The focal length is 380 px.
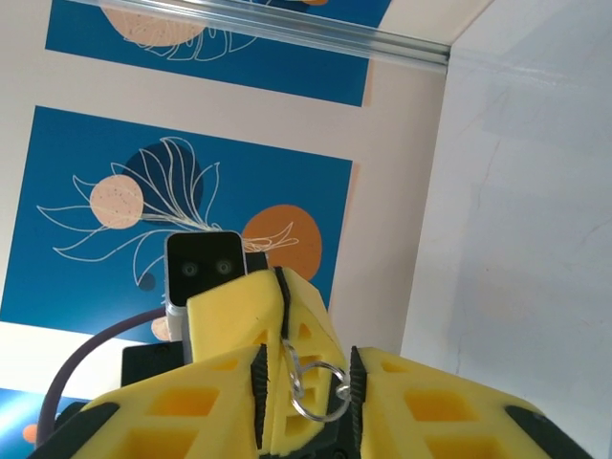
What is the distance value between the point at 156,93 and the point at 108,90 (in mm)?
91

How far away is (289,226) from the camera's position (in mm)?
731

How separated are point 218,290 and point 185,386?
5.0 cm

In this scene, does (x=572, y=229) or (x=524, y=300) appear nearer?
(x=572, y=229)

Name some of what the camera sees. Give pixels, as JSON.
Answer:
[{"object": "silver key ring", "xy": [320, 389]}]

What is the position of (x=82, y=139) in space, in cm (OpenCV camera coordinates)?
(-42.3, -17.3, 71.1)

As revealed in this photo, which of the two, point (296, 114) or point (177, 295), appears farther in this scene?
point (296, 114)

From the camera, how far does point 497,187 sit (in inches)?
17.43

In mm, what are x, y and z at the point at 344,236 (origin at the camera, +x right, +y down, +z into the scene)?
(79, 14, 735)

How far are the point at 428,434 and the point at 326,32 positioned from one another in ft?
2.549

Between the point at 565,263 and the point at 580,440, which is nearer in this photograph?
the point at 580,440

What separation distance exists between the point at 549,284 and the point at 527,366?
79mm

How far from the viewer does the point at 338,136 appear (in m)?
0.736

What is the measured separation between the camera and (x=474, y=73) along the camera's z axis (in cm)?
55.4

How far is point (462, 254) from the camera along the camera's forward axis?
19.69 inches

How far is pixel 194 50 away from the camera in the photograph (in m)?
0.721

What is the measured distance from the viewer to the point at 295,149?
732 millimetres

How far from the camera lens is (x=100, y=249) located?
0.713 meters
